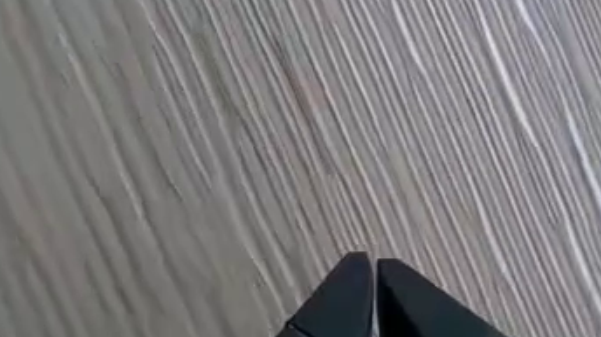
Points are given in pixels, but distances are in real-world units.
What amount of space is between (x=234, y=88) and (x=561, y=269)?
95 millimetres

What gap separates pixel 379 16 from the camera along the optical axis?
0.141m

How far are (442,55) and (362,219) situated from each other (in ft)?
0.152

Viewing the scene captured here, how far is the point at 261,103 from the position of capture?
0.443 feet

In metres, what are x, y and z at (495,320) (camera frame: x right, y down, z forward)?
(0.049, 0.038, 0.140)

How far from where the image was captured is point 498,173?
0.469 ft

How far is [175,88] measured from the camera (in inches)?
5.21

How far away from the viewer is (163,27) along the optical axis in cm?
13.3

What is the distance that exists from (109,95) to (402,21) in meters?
0.073

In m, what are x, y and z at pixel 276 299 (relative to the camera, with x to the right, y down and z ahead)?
(-0.005, 0.031, 0.132)

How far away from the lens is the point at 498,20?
146 mm

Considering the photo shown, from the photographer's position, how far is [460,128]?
0.142m

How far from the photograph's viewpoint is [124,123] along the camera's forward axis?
130 mm

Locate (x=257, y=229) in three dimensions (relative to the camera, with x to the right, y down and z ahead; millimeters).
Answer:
(-10, 14, 133)

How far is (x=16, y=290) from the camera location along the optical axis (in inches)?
4.87

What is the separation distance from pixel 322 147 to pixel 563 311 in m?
0.076

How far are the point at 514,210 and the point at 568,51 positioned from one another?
45 millimetres

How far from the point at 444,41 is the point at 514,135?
3.0cm
